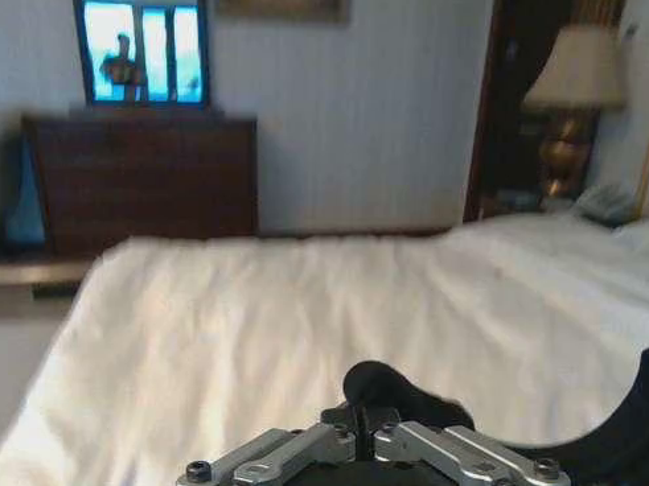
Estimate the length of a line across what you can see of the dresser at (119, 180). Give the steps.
Real size ≈ 111.8 cm
Opposite edges: (38, 189), (255, 165)
Size in pixels = √((255 − 38)² + (189 − 165)²) = 218 px
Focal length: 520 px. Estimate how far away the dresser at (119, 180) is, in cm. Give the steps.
Depth = focal length × real size ÷ size in pixels = 520 × 111.8 ÷ 218 = 266.7 cm
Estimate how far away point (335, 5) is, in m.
3.091
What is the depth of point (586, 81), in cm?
214.3
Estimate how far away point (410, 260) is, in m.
1.464
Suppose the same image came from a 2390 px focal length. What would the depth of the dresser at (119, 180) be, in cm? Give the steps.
Depth = focal length × real size ÷ size in pixels = 2390 × 111.8 ÷ 218 = 1225.7 cm
